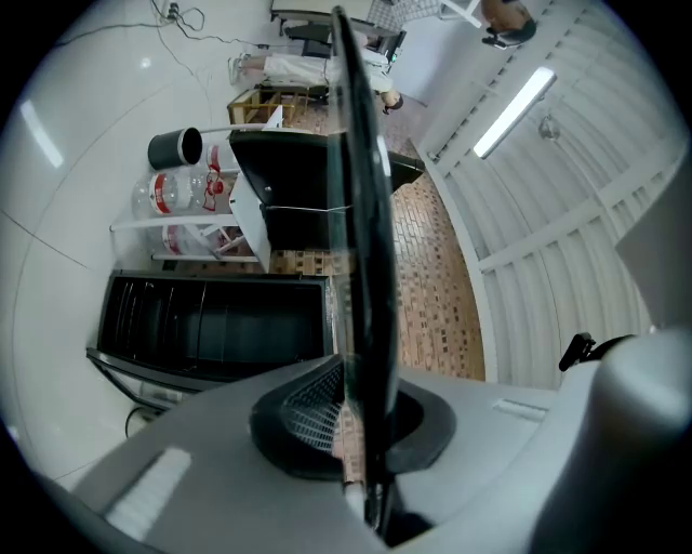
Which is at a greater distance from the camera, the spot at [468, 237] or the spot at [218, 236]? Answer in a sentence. The spot at [468, 237] is the more distant one.
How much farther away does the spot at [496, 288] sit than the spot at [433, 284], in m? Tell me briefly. Something like 0.22 meters.
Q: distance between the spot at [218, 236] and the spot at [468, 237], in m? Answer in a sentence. My estimate is 2.28 meters.
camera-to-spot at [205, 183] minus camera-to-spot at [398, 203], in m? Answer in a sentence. I'd say -0.89 meters.
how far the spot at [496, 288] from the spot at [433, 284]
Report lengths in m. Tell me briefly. Around 1.01 meters.
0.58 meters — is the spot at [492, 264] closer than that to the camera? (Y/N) N.
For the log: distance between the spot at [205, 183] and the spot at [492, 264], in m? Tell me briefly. Just about 2.37 meters.
